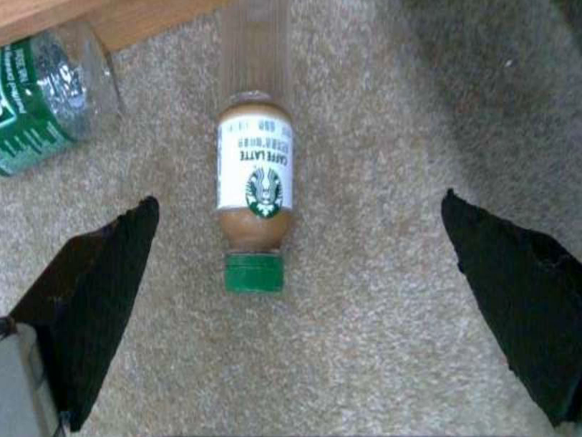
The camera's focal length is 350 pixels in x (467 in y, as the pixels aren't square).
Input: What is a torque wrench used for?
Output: It is used to tighten a bolt or nut to a specific torque.
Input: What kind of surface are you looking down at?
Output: A greyish-beige carpet
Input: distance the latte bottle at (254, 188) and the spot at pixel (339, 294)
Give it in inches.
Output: 3.8 inches
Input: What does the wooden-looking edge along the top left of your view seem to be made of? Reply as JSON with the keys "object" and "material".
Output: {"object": "edge at the top left", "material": "wood"}
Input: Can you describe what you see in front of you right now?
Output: I see a Starbucks caffe latte bottle with a green cap lying between the dark fingers of a gripper, with its label upside down from my view. At the upper left there is a clear plastic bottle with a green label, partly out of frame. A strip of light brown material runs along the top left edge.
